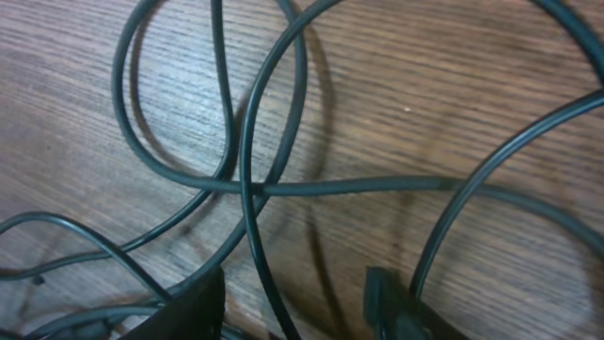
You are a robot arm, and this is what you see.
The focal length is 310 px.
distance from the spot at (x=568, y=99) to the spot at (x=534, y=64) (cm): 1.4
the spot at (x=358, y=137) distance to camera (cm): 10.3
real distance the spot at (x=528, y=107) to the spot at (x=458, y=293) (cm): 6.0
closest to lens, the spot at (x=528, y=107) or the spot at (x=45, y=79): spot at (x=528, y=107)
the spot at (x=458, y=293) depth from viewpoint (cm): 9.1
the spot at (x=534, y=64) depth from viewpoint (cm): 9.1
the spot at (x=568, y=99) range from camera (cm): 8.8
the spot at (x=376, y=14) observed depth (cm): 10.5
